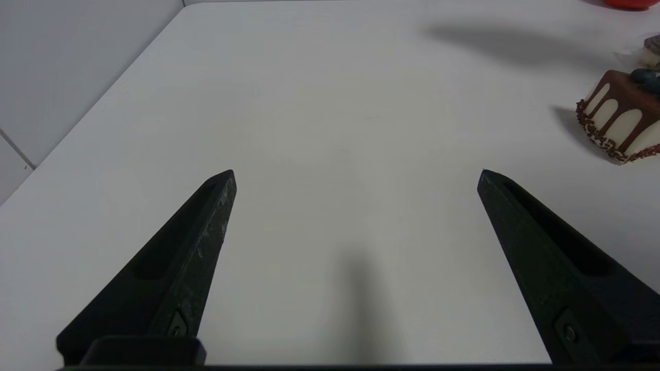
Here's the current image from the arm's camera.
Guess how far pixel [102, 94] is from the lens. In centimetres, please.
Approx. 34.0 centimetres.

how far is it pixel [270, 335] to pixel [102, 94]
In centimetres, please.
Approx. 31.7 centimetres.

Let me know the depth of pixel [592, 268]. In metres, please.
Approx. 0.080 metres.

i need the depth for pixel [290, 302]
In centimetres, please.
Approx. 18.0 centimetres.

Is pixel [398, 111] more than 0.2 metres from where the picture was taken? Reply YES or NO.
YES.

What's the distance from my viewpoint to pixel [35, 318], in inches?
Approx. 6.9 inches.

